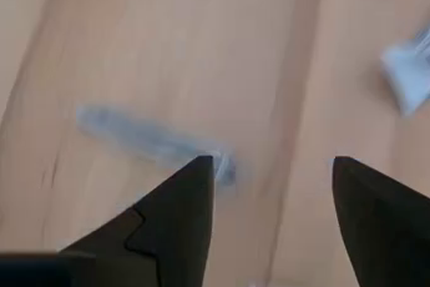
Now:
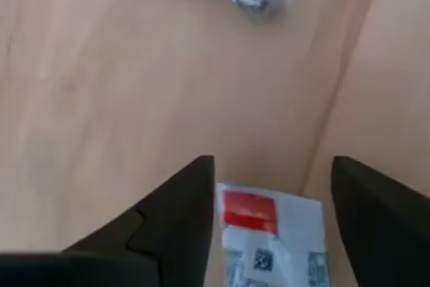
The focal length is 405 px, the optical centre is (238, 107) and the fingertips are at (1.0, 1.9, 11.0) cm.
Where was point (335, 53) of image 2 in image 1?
[275, 199]
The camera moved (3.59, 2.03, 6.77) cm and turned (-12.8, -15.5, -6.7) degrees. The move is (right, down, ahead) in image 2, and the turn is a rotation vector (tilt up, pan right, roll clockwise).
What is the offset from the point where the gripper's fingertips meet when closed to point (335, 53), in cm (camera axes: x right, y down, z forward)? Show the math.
In image 1: (275, 199)
Lens distortion: small
Corrected for the turn = (275, 199) rotated by (12.8, 15.5, 6.7) degrees = (382, 120)
Disparity in y = 120 - 53 = 67 px
Pixels from centre = 120 - 107 = 13 px
Depth = (focal length · move down - pixels from centre · move ahead) / disparity = (405 · 2.03 - 13 · 6.77) / 67 = (822.15 - 88.01) / 67 = 734.14 / 67 = 11.0 cm
Right of the camera = (x - centre x) · depth / focal length = (335 - 238) · 11.0 / 405 = 2.6 cm
Down from the camera = (y - centre y) · depth / focal length = (53 - 107) · 11.0 / 405 = -1.5 cm
From the fingertips = (right, down, depth) - fingertips = (2.6, -1.5, 11.0) - (1.0, 1.9, 11.0) = (1.6, -3.4, 0.0) cm
Between the fingers? no
